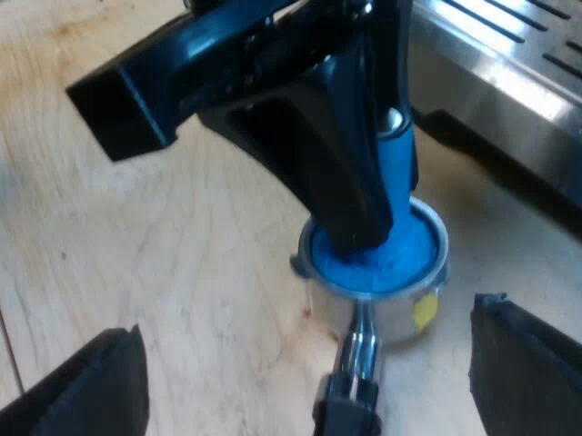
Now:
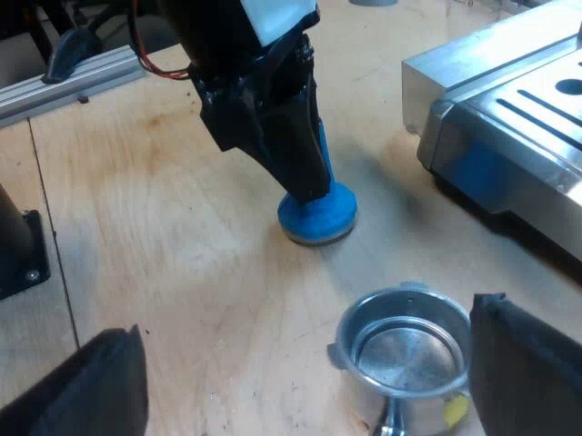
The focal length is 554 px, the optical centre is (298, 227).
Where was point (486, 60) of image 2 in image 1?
out of view
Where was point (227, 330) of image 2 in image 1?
[152, 249]
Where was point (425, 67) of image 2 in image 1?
out of view
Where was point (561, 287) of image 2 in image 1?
[496, 190]
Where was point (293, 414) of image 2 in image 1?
[223, 330]
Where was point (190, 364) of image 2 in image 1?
[112, 286]
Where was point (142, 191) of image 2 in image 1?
[52, 106]
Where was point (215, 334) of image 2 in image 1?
[138, 254]
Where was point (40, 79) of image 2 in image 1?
out of view
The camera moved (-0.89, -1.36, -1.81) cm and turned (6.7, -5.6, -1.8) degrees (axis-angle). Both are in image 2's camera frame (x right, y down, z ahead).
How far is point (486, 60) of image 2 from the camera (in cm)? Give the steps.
Same point in image 1: out of view, so can't triangulate
Depth: about 37.2 cm
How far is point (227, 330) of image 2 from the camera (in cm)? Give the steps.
Same point in image 1: (152, 249)
Lens distortion: small
With the camera's turn undone = (152, 249) rotated by (-6.7, 5.6, 1.8) degrees = (206, 310)
Shift in x = 206 - 227 = -21 px
Pixels from centre = 206 - 298 = -92 px
Depth = (focal length * move right - pixels from centre * move ahead) / shift = (554 * (-0.89) - (-92) * (-1.81)) / (-21) = (-493.06 - 166.52) / (-21) = -659.58 / (-21) = 31.4 cm
